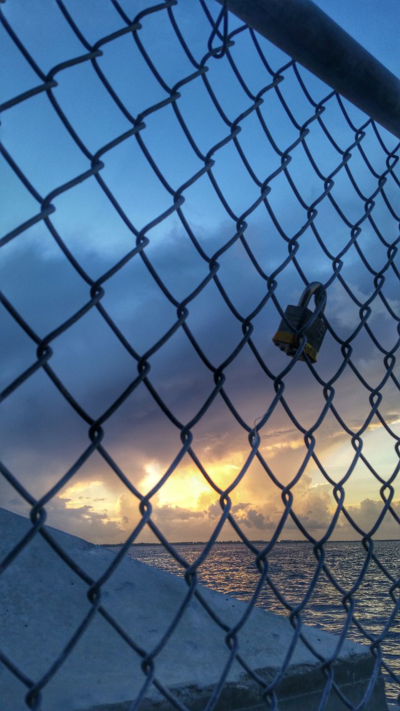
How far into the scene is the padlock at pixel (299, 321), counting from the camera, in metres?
approx. 0.612m

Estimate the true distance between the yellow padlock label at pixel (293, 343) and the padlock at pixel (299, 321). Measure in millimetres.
approx. 31mm

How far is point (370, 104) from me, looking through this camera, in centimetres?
approx. 64.6cm

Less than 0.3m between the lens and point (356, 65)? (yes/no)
no

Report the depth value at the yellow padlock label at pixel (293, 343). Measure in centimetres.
approx. 58.9cm

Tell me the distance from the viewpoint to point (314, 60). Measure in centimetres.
approx. 58.6cm

